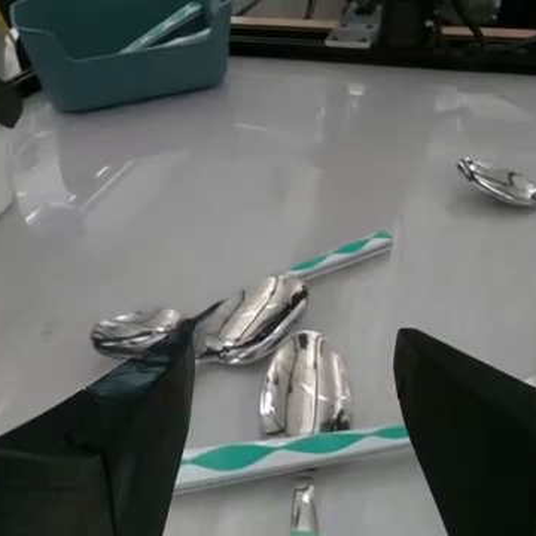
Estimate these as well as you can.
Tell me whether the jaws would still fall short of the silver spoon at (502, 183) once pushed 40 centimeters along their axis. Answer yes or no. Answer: No
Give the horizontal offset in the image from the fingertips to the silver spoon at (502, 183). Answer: I'd say 15.5 centimeters to the right.
